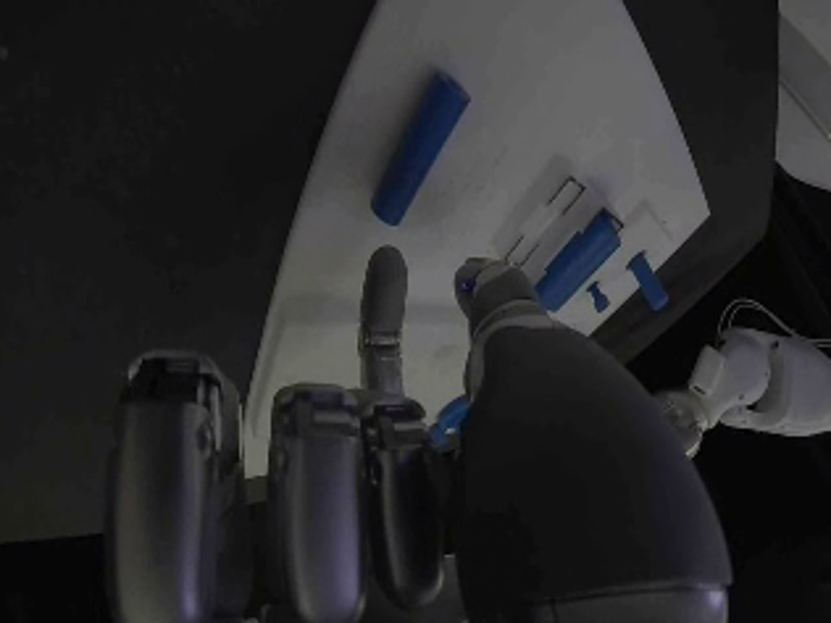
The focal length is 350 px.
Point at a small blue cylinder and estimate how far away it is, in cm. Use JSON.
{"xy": [443, 103], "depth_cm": 10.8}
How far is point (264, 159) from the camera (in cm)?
11.2
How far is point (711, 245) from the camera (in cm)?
41.1
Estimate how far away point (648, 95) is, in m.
0.16
